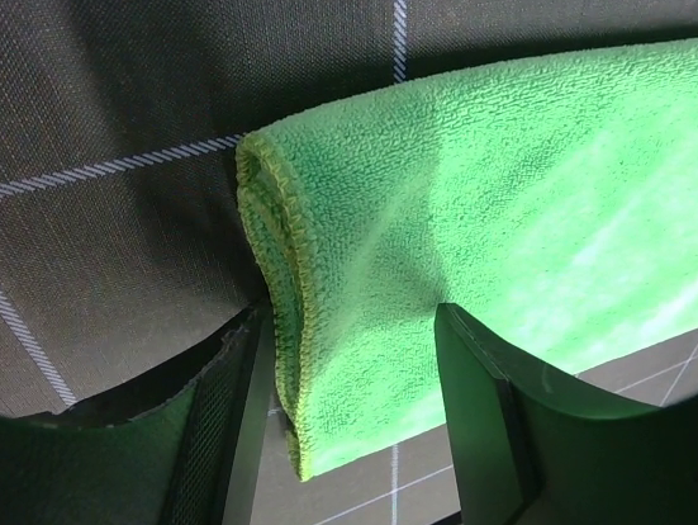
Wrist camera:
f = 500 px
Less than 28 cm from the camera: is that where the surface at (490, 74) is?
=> Yes.
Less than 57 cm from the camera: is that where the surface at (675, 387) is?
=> Yes.
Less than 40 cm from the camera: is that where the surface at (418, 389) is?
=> Yes.
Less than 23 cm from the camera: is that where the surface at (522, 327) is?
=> Yes.
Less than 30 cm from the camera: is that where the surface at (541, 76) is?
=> Yes.
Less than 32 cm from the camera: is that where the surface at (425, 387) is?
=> Yes.
